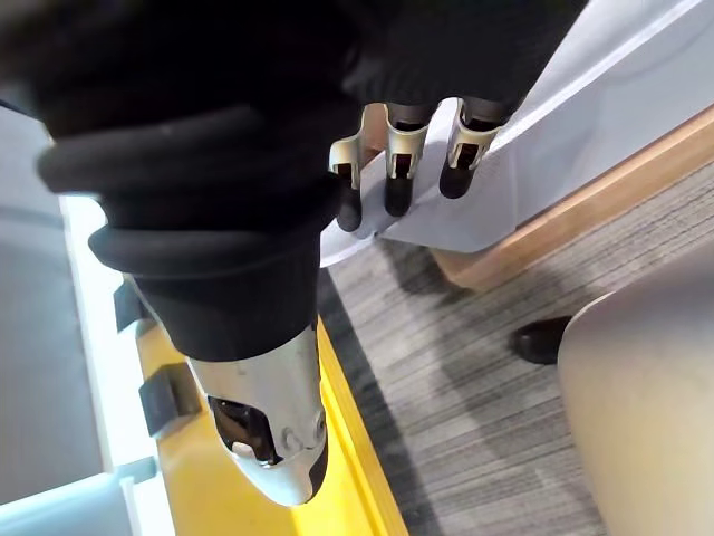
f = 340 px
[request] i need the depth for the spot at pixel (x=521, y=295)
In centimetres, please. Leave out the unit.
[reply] 58.0
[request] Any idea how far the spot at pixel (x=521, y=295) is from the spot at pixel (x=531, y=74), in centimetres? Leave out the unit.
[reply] 57.8
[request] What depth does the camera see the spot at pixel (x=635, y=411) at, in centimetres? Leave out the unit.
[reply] 10.2
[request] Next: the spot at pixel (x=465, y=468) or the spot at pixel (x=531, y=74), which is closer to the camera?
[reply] spot at pixel (x=531, y=74)
